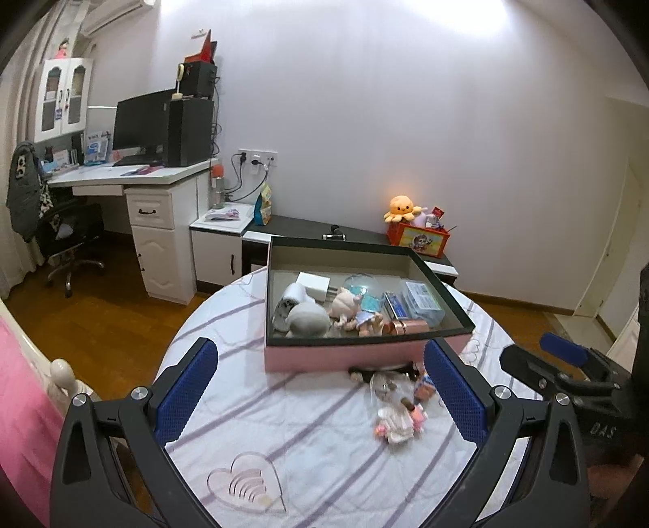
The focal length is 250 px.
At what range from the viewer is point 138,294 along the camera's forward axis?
4.117ft

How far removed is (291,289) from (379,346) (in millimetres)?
131

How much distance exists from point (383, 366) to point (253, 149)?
1.41 metres

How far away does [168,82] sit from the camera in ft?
3.54

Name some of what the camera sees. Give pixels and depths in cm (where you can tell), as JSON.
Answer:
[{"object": "white charger", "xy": [312, 284], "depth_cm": 38.3}, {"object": "copper tube", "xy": [407, 327], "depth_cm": 29.7}, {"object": "striped cloth", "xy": [283, 426], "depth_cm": 21.1}, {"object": "small pink doll", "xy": [400, 423], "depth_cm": 20.5}, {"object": "clear packet", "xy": [383, 385]}, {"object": "pink box", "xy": [345, 355], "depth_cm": 26.8}]

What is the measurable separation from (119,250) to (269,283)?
6.634ft

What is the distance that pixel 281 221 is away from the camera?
1466mm

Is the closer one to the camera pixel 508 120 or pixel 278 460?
pixel 278 460

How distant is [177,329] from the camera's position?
1.12m

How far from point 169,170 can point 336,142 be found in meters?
0.91

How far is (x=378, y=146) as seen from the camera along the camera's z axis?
128.7 cm

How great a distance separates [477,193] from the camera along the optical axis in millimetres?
1353

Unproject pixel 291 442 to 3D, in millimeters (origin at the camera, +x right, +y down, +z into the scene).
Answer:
(-25, 167, 196)

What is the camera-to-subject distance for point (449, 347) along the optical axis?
0.09 meters

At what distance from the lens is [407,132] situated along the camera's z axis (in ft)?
4.02

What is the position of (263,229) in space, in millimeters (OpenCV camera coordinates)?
(-299, -208, 1329)

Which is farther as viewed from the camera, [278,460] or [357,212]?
[357,212]

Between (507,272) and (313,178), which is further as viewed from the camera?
(507,272)
